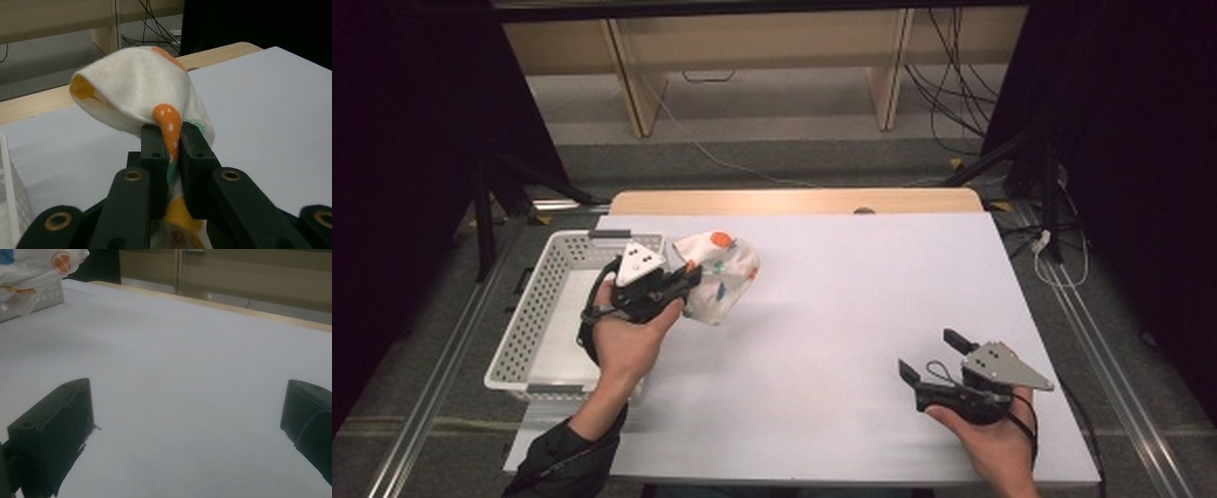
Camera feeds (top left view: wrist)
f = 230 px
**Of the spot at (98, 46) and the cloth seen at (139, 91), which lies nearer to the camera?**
The cloth seen at (139, 91).

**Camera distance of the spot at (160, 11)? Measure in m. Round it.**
1.64 metres.

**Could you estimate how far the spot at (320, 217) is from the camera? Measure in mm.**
60 millimetres.

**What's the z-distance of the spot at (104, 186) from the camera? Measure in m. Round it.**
0.26 metres.

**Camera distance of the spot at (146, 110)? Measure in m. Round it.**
0.11 metres.

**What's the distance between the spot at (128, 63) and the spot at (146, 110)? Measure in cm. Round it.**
3 centimetres.

